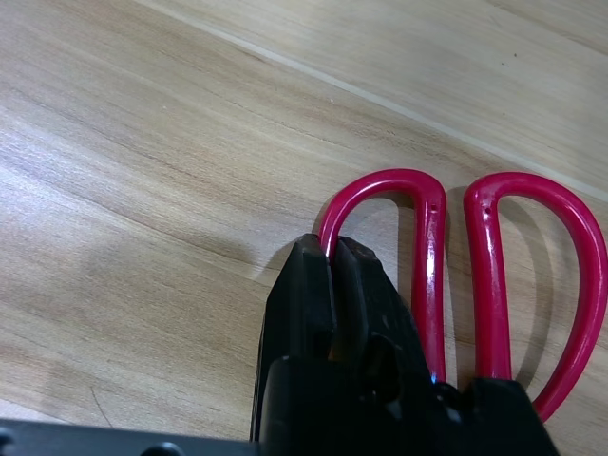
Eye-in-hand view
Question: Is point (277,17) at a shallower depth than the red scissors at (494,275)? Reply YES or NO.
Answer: NO

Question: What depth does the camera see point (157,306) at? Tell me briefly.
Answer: From the viewpoint of this photo, point (157,306) is 12.0cm away.

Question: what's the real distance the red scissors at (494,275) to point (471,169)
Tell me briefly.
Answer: Taking depth into account, the red scissors at (494,275) and point (471,169) are 4.6cm apart.

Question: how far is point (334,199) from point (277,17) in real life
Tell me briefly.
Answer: The distance of point (277,17) from point (334,199) is about 8.2cm.

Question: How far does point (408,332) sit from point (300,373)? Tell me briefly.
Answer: Going straight from point (300,373) to point (408,332) covers 2.7cm.

